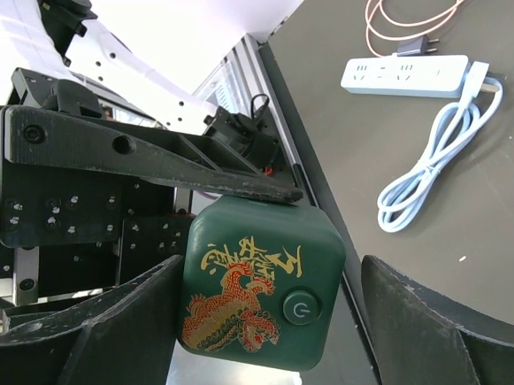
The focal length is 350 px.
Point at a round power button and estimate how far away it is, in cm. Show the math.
Position in the image: (301, 308)
Endpoints: (282, 307), (318, 307)
Apparent size = 318 − 282 = 36 px
Actual size ≈ 1.3 cm
Depth = focal length × actual size / apparent size = 350 × 1.3 / 36 = 12.6 cm
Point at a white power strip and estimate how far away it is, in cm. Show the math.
Position in the image: (406, 75)
Endpoints: (406, 57), (406, 96)
Apparent size = 96 − 57 = 39 px
Actual size ≈ 5.0 cm
Depth = focal length × actual size / apparent size = 350 × 5.0 / 39 = 44.9 cm
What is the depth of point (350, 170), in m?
0.510
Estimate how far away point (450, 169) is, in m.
0.415
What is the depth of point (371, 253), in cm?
46.6
